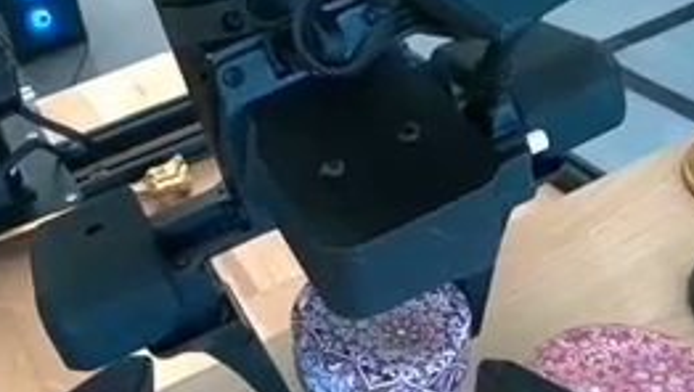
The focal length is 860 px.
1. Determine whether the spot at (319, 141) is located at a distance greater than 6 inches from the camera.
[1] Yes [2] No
1
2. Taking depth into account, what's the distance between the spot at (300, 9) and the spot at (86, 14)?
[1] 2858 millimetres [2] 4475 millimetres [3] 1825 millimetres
1
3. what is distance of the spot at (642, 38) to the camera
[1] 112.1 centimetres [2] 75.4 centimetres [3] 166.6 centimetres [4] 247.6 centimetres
4
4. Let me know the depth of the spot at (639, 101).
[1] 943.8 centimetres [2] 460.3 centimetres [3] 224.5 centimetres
3
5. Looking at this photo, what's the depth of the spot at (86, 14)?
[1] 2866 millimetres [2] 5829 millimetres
1
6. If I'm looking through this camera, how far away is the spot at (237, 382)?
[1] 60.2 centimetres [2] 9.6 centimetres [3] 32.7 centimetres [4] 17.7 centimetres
3
